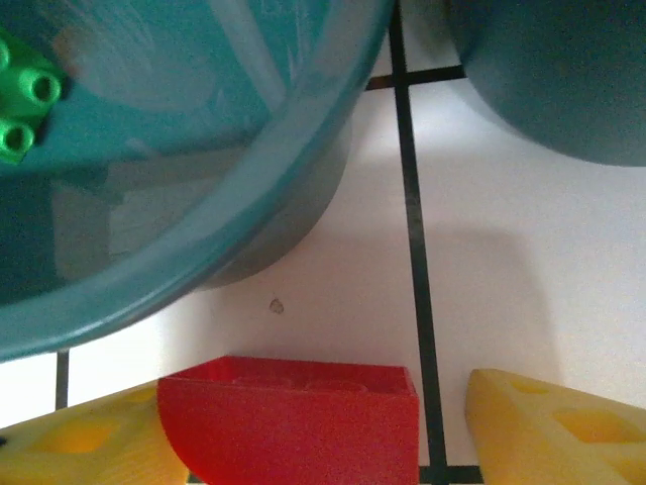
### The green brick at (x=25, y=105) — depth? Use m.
Around 0.109 m

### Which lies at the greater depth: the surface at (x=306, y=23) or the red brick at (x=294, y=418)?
The surface at (x=306, y=23)

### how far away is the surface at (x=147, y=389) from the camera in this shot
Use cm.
Around 8.2 cm

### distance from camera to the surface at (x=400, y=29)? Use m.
Around 0.109 m

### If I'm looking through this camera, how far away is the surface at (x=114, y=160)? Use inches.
Around 4.5 in

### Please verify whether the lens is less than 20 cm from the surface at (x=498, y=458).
Yes

